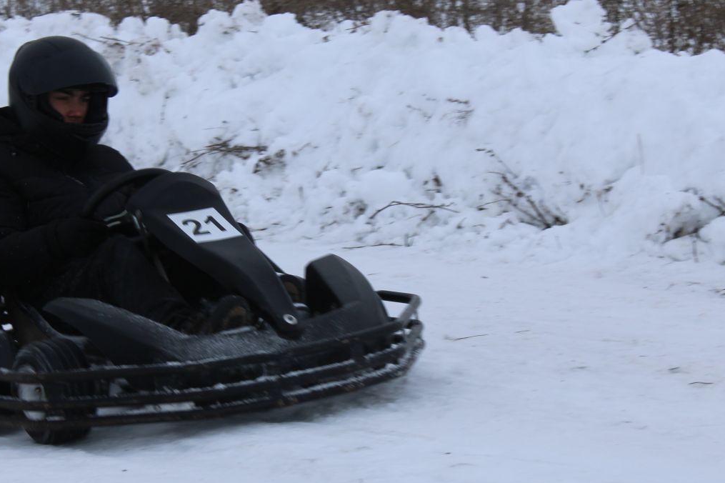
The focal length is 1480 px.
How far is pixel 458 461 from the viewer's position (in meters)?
4.07

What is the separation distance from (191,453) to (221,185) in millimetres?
4666

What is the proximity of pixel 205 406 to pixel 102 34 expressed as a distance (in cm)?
683

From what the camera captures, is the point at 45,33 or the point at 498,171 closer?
the point at 498,171

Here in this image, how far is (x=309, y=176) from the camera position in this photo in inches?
335

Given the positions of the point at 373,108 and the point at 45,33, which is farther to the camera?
the point at 45,33

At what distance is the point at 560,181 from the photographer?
24.5 ft

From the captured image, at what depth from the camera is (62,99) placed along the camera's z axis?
17.1 ft

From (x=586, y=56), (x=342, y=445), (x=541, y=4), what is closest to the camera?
(x=342, y=445)

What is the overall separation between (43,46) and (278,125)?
374 centimetres

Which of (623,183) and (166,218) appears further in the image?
(623,183)

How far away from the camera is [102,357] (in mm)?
4544

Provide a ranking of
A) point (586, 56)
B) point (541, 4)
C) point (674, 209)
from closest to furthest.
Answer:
point (674, 209)
point (586, 56)
point (541, 4)

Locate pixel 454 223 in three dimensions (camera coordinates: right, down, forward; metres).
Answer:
(0.47, -0.09, 7.70)

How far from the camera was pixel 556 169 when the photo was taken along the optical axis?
7.53 m

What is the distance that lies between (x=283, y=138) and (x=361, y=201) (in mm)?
938

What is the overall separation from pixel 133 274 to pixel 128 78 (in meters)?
5.35

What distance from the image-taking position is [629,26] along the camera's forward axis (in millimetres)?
8654

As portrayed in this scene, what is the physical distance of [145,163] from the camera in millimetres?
9393

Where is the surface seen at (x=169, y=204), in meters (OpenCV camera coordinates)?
(-0.62, -0.12, 4.71)

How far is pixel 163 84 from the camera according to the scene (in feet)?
32.1

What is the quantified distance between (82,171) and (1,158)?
0.31 metres

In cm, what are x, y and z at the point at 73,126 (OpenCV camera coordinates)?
(-103, -41, 522)
